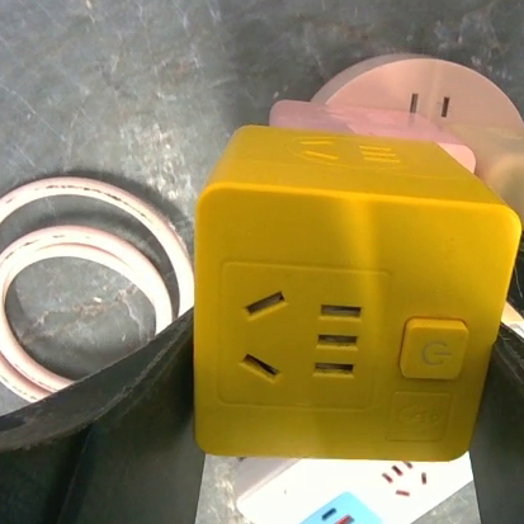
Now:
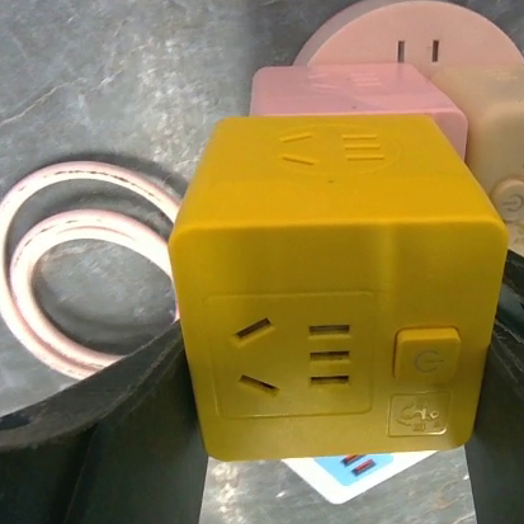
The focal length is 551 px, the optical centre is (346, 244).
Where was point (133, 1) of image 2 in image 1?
[87, 94]
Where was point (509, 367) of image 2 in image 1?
on the gripper
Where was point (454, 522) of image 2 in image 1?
out of view
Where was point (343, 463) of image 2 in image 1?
out of view
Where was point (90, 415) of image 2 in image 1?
on the gripper
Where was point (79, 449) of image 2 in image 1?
on the gripper
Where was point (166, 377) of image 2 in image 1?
on the gripper
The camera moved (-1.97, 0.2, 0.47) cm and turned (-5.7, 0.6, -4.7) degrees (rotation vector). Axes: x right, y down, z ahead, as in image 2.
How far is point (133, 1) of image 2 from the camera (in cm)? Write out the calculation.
Same point in image 1: (87, 94)
Lens distortion: small
Corrected for the turn = (87, 94) rotated by (5.7, -0.6, 4.7) degrees = (87, 10)
Disparity in x = 87 − 133 = -46 px
Pixels from centre = 87 − 346 = -259 px
Depth = (focal length × move right − pixels from centre × move ahead) / disparity = (551 × (-1.97) − (-259) × 0.47) / (-46) = (-1085.47 − (-121.73)) / (-46) = -963.74 / (-46) = 21.0 cm
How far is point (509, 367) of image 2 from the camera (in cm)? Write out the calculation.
Same point in image 1: it moves with the camera, so can't triangulate
Depth ≈ 10.0 cm
